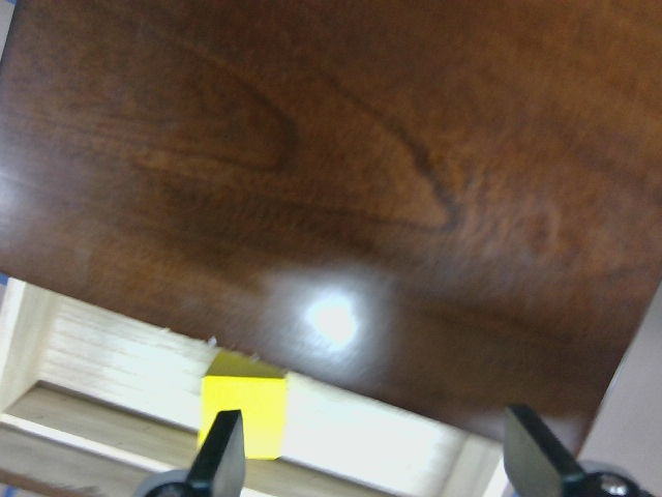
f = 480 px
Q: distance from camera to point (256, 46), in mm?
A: 229
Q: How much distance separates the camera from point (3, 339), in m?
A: 0.275
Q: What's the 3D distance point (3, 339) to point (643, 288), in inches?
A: 13.9
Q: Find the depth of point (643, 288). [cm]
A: 24.8
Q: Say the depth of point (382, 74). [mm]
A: 233
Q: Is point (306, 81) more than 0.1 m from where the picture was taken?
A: yes
